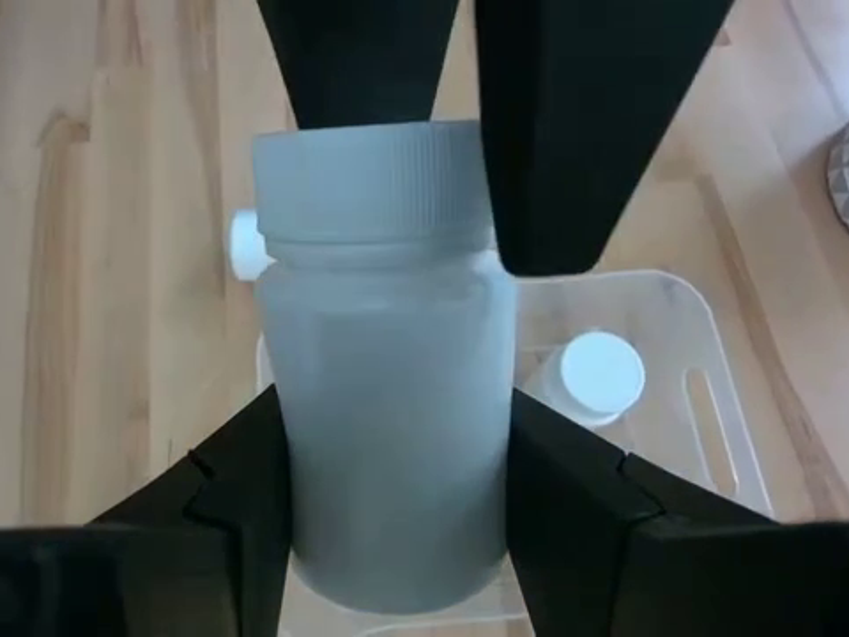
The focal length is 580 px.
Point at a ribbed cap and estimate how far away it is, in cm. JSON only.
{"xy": [358, 184], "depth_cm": 7.3}
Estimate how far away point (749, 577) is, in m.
0.048
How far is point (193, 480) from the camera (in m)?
0.068
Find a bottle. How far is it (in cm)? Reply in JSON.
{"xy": [384, 285], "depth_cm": 7.6}
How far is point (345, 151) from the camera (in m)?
0.072
